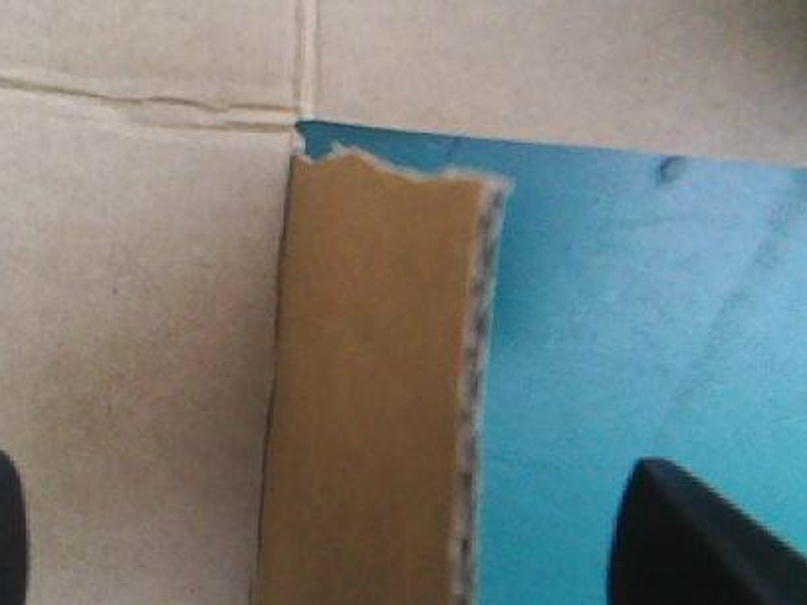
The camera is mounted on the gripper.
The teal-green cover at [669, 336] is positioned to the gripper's right.
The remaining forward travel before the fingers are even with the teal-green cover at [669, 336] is 1.6 inches.
